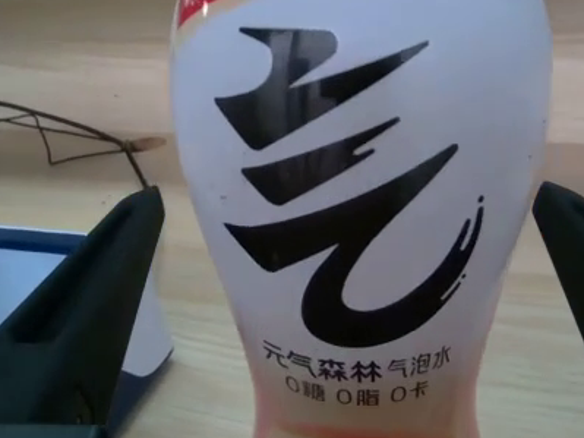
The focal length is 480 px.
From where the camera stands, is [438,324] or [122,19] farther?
[122,19]

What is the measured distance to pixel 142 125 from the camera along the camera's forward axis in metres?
0.579

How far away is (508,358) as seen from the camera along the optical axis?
217mm

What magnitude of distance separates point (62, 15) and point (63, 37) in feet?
0.079

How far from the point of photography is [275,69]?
0.062 meters

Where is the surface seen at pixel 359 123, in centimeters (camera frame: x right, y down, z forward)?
(0.9, -1.2, 6.2)

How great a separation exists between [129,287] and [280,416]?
0.039 meters

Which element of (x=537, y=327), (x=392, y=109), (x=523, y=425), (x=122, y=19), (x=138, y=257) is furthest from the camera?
(x=122, y=19)

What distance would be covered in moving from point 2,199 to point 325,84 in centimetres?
46.7

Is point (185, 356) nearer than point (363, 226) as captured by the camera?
No

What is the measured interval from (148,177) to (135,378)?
0.921 feet

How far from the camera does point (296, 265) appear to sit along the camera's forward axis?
7.3 cm

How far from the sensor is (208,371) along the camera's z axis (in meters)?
0.232

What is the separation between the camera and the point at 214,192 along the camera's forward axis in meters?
0.074

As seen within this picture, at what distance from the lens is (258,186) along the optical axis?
0.069 meters

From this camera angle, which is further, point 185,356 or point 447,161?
point 185,356

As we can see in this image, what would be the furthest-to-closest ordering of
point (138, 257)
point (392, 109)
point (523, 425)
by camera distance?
point (523, 425)
point (138, 257)
point (392, 109)

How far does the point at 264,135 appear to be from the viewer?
6.5 cm

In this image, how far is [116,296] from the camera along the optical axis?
9.1 cm

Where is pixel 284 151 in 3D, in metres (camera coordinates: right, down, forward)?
(-0.001, -0.009, 0.065)

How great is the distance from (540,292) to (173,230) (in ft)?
0.818

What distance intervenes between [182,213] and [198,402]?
0.654ft

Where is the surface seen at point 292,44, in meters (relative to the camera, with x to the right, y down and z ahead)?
(0.000, -0.022, 0.060)
